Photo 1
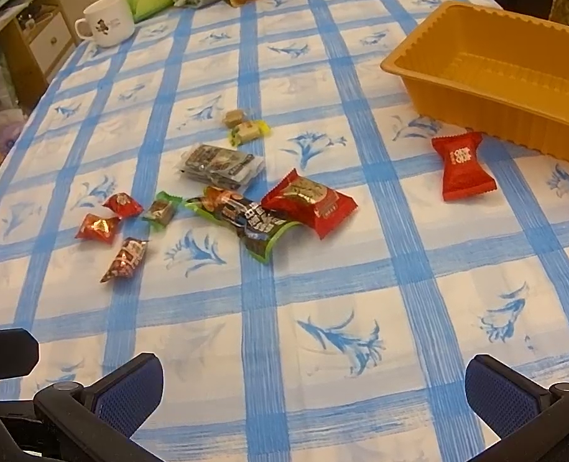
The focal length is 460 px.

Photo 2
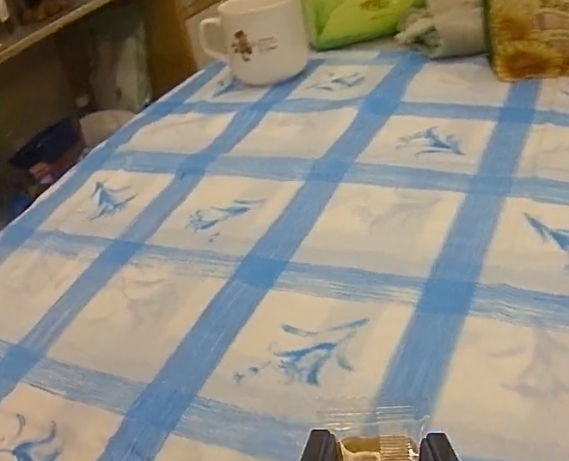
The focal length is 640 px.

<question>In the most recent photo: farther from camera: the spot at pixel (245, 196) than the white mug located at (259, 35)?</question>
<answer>No.</answer>
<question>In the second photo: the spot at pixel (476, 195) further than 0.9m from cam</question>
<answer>No.</answer>
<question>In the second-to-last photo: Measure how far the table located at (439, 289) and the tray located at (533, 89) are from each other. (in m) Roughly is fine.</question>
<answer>0.31m.</answer>
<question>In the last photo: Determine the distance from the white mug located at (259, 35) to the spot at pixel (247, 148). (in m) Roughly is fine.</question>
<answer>0.14m.</answer>
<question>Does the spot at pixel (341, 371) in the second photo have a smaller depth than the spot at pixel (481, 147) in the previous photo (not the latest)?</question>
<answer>Yes.</answer>
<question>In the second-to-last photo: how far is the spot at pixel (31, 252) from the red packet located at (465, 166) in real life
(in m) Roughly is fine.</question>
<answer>0.44m.</answer>
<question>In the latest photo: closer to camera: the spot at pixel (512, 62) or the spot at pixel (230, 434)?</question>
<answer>The spot at pixel (230, 434).</answer>
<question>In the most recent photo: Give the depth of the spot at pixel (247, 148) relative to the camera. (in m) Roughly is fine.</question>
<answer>0.53m.</answer>
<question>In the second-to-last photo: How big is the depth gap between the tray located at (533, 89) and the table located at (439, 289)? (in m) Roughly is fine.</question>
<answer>0.14m.</answer>
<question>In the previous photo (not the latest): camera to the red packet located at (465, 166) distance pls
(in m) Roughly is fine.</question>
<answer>0.38m.</answer>
